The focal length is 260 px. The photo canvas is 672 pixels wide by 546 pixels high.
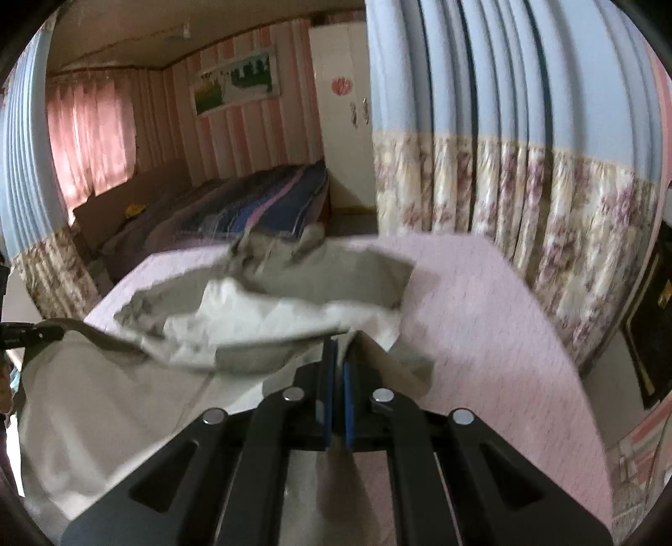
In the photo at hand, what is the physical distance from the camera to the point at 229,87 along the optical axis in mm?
2544

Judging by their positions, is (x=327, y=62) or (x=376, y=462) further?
(x=327, y=62)

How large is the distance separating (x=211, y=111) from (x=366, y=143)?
2264 millimetres

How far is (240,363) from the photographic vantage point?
0.27 metres

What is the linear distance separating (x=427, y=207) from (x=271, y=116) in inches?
121.99

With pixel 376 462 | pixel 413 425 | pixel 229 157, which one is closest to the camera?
pixel 413 425

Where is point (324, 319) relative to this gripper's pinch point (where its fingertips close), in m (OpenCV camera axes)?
(-0.016, 0.014, 0.160)

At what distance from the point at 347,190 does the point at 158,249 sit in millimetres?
1953

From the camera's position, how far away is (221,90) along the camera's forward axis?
2557 mm

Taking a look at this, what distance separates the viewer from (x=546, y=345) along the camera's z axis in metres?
0.26

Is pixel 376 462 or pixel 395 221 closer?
pixel 376 462

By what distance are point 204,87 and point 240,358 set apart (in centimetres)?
390.6

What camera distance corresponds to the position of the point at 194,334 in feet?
1.01

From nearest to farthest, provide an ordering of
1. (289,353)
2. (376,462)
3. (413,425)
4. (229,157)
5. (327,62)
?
(413,425), (376,462), (289,353), (327,62), (229,157)

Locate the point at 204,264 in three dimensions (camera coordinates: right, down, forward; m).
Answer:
(-0.335, -0.025, 0.591)

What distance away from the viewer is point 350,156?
247.9 centimetres

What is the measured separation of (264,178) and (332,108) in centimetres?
102.6

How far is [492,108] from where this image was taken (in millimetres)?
397

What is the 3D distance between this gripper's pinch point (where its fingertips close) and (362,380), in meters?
0.04

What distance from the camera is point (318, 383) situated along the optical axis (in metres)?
0.09

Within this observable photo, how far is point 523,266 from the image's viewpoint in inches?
21.95

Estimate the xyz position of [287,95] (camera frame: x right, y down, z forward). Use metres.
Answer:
(-0.622, -2.240, 2.622)

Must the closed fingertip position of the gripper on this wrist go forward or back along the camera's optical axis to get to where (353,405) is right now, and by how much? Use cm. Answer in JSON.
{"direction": "back", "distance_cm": 5.2}

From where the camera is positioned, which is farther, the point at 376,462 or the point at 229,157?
the point at 229,157

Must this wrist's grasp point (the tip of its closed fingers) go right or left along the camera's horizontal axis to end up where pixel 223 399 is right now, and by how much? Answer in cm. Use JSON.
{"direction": "left", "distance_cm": 13.3}

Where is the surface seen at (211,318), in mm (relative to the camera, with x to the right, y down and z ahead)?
(-174, 61, 324)

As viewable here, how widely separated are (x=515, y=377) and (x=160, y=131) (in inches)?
167.69
